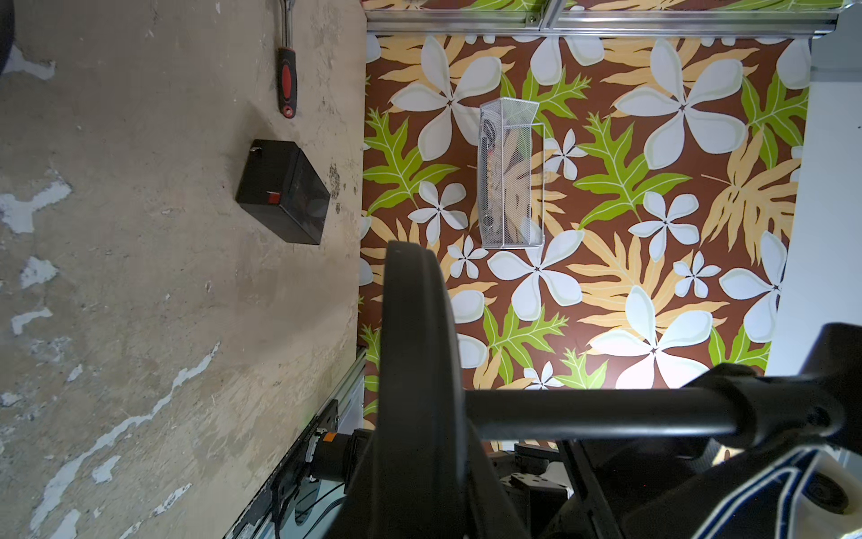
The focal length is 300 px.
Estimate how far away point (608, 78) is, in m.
0.672
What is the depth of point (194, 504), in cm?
27.2
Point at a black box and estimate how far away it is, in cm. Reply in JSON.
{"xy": [283, 193], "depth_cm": 29.4}
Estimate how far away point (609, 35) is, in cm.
65.9
